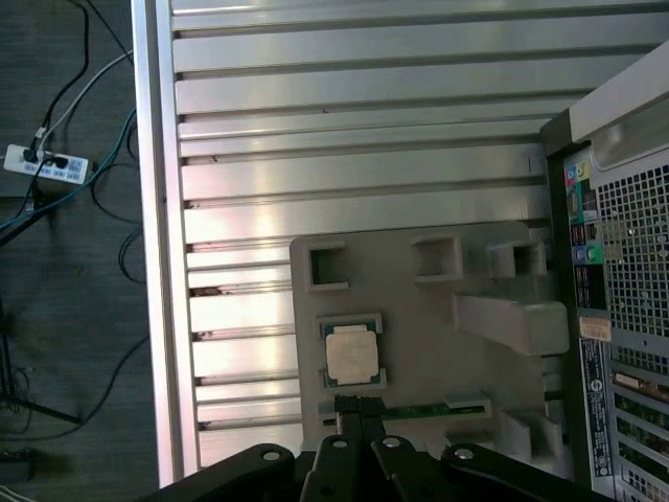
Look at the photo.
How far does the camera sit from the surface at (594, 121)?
Approximately 29.9 cm.

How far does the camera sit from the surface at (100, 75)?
Approximately 119.4 cm.

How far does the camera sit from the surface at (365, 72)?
Approximately 38.1 cm.

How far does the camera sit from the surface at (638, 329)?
Approximately 29.5 cm.

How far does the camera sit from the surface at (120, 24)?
Approximately 120.1 cm.

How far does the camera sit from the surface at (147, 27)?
Approximately 37.7 cm.

